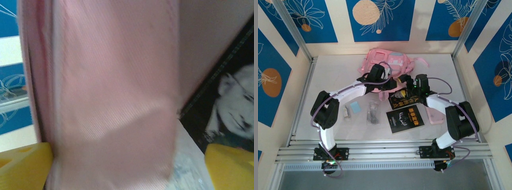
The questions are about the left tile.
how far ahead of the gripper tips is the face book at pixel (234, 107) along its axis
~4.9 centimeters
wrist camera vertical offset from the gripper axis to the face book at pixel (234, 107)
0.2 centimeters up
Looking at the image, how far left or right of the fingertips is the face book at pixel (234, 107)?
9.3 centimeters right
